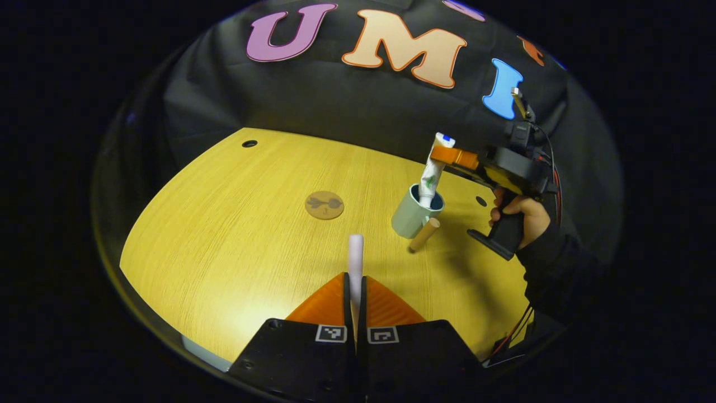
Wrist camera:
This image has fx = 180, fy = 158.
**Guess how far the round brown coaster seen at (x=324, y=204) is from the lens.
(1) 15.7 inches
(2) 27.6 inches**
1

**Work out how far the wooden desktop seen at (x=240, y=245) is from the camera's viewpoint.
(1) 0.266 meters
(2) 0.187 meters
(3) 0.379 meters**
1

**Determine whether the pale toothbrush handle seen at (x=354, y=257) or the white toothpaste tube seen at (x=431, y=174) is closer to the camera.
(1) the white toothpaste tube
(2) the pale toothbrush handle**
2

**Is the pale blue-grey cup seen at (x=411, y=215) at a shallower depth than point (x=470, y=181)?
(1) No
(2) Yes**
2

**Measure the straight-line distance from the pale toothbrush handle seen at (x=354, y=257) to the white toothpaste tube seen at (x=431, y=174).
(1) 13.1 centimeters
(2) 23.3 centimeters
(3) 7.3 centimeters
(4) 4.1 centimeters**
2

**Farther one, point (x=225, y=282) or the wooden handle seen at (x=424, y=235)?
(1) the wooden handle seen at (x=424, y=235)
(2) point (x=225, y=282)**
1

